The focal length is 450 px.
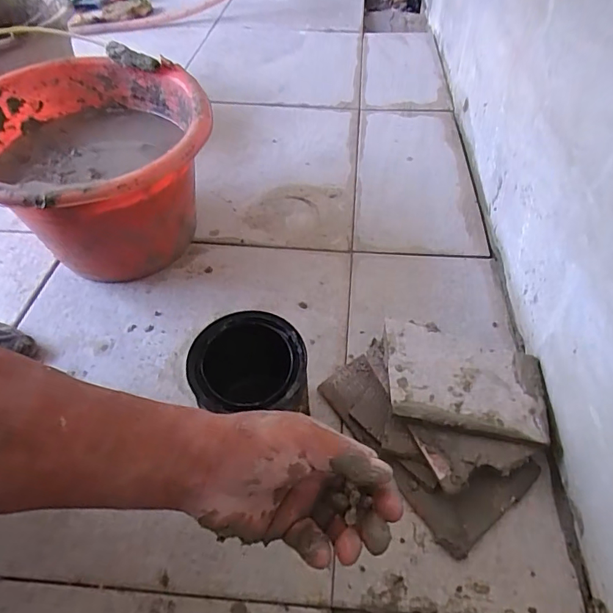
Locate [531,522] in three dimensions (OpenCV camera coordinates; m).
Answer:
(0.203, 0.191, 0.414)

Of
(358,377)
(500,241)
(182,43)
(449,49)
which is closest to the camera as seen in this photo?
(358,377)

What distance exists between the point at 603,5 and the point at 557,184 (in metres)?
0.155

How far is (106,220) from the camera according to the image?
0.481m

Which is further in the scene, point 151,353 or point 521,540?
point 151,353

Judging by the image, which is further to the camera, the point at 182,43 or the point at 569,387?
the point at 182,43

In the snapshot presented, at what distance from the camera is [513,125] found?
557 millimetres

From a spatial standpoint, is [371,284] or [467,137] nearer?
[371,284]

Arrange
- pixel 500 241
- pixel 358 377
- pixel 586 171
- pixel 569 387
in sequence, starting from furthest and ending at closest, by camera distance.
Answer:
pixel 500 241 → pixel 358 377 → pixel 569 387 → pixel 586 171

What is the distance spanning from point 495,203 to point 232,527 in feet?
1.726

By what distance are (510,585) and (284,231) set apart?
485mm

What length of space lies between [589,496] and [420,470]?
0.137 meters

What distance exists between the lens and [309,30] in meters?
1.175

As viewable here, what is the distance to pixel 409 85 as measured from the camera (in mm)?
1017

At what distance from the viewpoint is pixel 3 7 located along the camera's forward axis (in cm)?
81.5

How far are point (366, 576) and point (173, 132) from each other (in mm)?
556

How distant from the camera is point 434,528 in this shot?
1.353ft

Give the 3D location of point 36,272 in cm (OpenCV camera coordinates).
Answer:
(-36.3, -5.0, 62.4)

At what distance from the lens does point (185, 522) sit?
43.4cm

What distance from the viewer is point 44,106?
600mm

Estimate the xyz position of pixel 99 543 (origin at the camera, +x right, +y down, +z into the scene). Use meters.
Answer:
(-0.178, 0.202, 0.425)

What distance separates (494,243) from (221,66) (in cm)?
79.5

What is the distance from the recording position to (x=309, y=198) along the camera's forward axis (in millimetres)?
717
